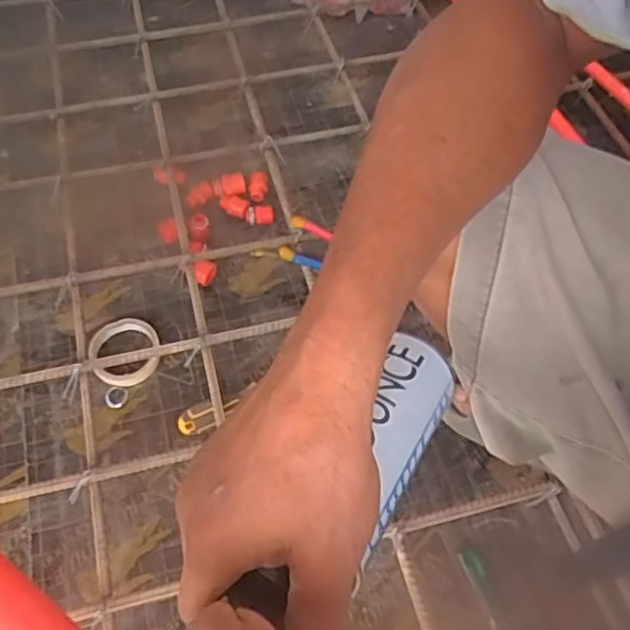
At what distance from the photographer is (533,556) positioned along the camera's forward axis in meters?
0.725

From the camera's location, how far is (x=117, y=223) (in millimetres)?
930

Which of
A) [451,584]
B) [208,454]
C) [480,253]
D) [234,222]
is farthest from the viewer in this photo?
[234,222]

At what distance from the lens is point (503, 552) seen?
0.732m

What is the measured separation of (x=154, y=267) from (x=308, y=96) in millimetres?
512

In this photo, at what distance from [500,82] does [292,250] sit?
1.771ft

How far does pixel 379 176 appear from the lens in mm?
315

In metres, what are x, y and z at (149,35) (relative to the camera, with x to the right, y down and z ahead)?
(-0.287, -0.483, 1.020)

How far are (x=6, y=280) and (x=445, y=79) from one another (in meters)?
0.737

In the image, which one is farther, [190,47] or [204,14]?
[204,14]

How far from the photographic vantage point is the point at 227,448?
279 millimetres

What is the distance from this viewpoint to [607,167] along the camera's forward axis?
1.403 feet

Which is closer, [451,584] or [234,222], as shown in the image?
[451,584]

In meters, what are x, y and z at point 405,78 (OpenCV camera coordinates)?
(0.049, -0.129, 0.337)

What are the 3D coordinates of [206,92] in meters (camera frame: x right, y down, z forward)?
(-0.183, -0.373, 1.002)

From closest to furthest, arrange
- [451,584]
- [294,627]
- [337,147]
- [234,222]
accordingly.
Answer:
[294,627] < [451,584] < [234,222] < [337,147]

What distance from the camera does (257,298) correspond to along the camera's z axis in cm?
87.4

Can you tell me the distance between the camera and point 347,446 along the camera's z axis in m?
0.262

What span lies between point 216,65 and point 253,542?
101.9cm

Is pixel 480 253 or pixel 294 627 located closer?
pixel 294 627

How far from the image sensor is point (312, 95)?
1130 millimetres

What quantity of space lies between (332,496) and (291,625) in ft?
0.186
